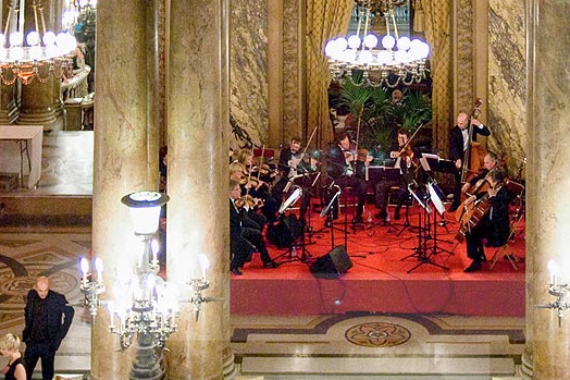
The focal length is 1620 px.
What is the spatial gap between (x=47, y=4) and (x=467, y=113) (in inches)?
296

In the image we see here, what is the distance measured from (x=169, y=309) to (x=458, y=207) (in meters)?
6.21

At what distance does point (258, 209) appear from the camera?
1737 centimetres

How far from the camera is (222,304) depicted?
13.6 meters

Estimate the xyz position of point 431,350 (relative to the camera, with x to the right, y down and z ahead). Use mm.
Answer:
(1378, 1505, 15273)

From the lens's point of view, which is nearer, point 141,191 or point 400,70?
point 141,191

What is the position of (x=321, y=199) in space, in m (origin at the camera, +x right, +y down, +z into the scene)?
(0.46, 0.12, 20.26)

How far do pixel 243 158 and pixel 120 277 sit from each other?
226 inches

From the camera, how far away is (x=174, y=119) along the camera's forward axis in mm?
13375

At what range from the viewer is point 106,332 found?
1338cm

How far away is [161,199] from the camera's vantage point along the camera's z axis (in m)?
12.0

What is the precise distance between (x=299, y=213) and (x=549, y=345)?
5.94 m

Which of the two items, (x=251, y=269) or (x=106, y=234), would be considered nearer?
(x=106, y=234)

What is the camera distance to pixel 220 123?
13.4 meters

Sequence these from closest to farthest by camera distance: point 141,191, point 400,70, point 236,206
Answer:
1. point 141,191
2. point 236,206
3. point 400,70

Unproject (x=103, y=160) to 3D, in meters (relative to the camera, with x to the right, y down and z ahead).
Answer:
(-1.48, -0.24, 13.31)

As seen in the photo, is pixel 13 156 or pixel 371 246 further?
pixel 13 156

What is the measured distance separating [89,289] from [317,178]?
23.2 ft

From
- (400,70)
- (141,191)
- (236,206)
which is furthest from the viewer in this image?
(400,70)

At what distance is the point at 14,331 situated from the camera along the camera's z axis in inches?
632

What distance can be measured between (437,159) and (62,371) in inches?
233

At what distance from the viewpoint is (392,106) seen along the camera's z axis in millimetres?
20330

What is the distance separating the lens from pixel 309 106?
70.0 ft
